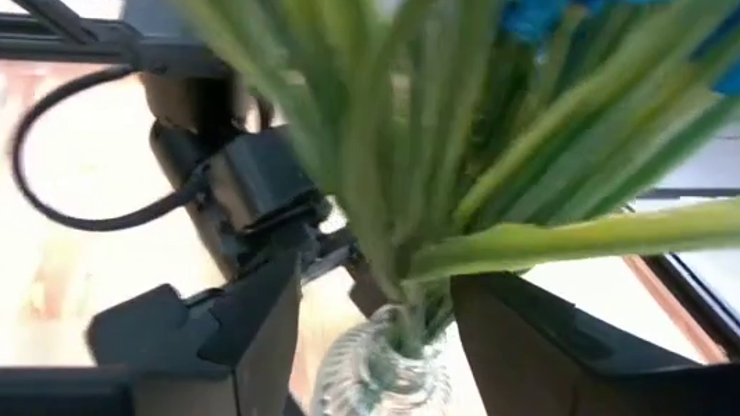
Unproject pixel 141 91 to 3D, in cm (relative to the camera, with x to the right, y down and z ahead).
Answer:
(-24.4, -12.4, 46.1)

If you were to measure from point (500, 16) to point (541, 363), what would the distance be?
5.7 centimetres

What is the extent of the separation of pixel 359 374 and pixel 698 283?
1.181 ft

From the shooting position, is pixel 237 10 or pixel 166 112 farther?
pixel 166 112

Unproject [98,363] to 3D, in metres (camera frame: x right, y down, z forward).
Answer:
(-0.104, 0.060, 0.167)

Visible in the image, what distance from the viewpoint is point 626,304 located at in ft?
1.255

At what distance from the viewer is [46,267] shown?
29.2cm

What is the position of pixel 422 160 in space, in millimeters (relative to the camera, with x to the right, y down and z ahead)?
(10, -10, 93)

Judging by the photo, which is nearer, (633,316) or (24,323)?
(24,323)

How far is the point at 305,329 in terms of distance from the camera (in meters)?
0.302

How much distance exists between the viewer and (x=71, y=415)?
0.032 m

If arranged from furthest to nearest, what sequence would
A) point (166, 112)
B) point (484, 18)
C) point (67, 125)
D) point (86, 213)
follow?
point (67, 125) > point (86, 213) > point (166, 112) > point (484, 18)

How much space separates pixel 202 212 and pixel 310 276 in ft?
0.219

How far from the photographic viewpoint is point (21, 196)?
0.330 m

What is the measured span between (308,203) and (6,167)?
0.992 ft

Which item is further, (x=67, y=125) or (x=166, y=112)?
(x=67, y=125)

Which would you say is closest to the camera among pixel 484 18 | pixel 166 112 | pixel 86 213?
pixel 484 18

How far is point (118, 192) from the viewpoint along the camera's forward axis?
354mm

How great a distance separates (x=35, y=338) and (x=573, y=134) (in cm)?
30.9

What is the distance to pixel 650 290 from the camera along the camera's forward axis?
39.8cm

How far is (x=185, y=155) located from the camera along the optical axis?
0.764 ft

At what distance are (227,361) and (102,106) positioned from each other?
46.5 cm

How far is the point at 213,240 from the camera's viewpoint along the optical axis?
0.731ft
